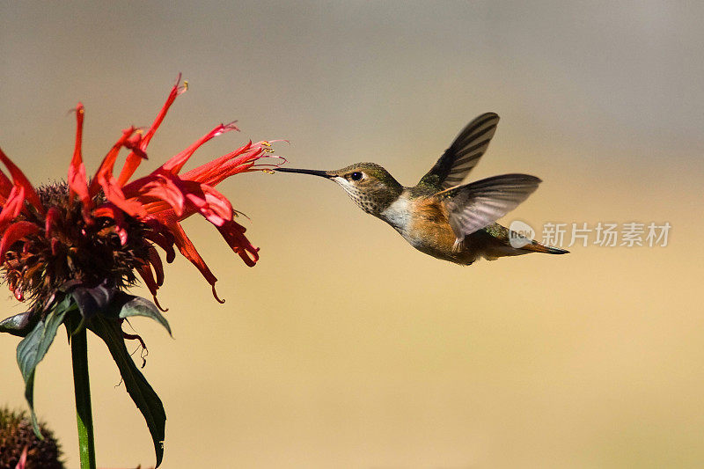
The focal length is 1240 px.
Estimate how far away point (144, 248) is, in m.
0.320
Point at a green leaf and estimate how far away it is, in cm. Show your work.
Pixel: (132, 379)
Endpoints: (100, 314), (162, 457)
Apparent span = √((162 - 100)² + (457 - 314)²) = 156 px
True span ≈ 3.9 cm
Distance = focal length × true span / apparent span = 1240 × 3.9 / 156 = 31.0 cm
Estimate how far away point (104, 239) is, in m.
0.313
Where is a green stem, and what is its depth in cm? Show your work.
Pixel: (84, 399)
Endpoints: (80, 326), (87, 467)
Apparent span = √((87 - 80)² + (467 - 326)²) = 141 px
True span ≈ 3.4 cm
Distance = focal length × true span / apparent span = 1240 × 3.4 / 141 = 29.9 cm
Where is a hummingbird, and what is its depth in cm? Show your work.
Pixel: (447, 200)
Endpoints: (278, 171), (566, 252)
Apparent span = √((566 - 278)² + (252 - 171)²) = 299 px
True span ≈ 9.5 cm
Distance = focal length × true span / apparent span = 1240 × 9.5 / 299 = 39.4 cm
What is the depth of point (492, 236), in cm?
41.3
